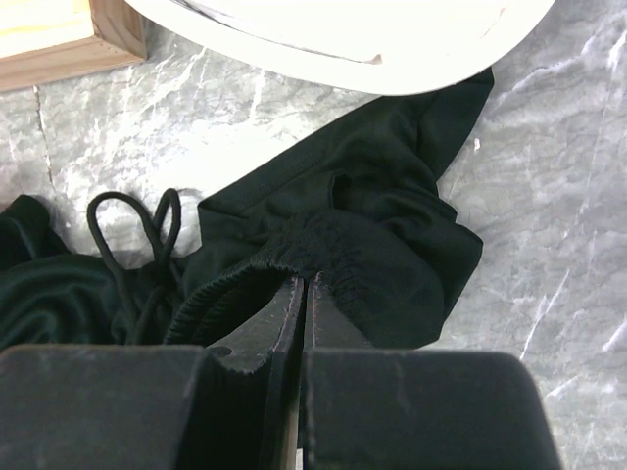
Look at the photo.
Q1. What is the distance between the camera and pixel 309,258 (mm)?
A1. 155 millimeters

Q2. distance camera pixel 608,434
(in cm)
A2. 25.4 centimeters

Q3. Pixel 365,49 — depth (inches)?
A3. 7.9 inches

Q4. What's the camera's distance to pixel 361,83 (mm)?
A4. 175 millimeters

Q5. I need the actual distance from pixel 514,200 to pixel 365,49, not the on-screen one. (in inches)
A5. 5.3 inches

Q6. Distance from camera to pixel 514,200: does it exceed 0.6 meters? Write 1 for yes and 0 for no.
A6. 0

